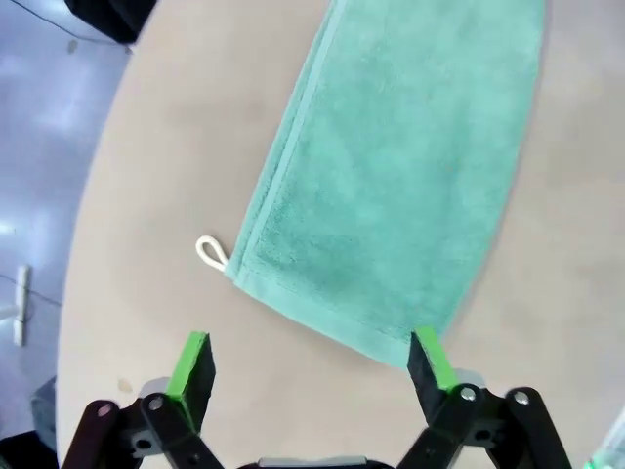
In terms of distance from the camera, does the towel @ (400, 187) exceed the spot at (80, 63)?
no
How far is the spot at (151, 233) from me, looking through this camera (m)? Number only.
0.285
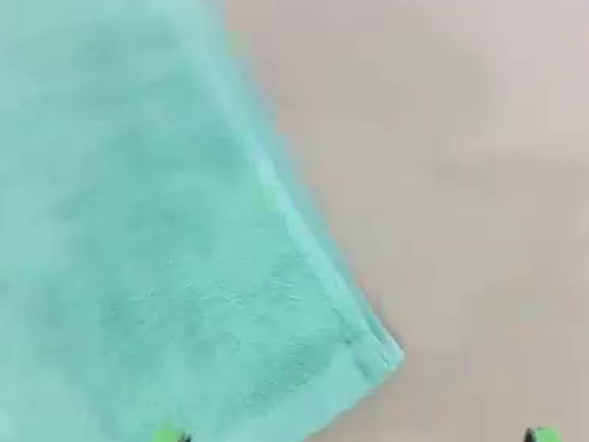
How far is the towel @ (83, 247) from me, looking through this camera (m)? Number only.
0.219
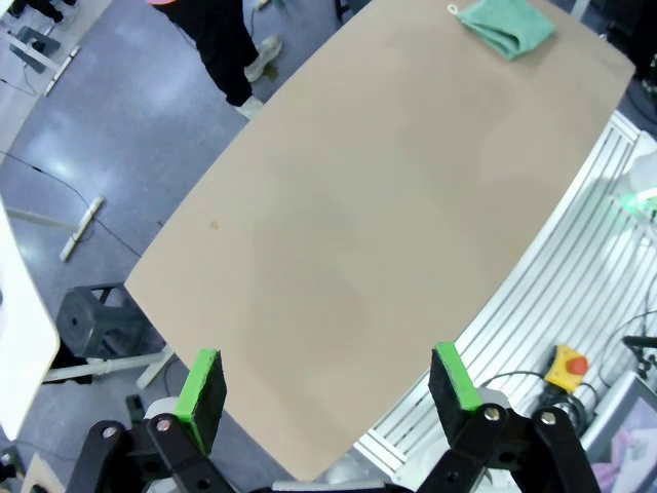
How far is the towel @ (506, 26) from me, looking through this camera (m)? Number only.
0.631
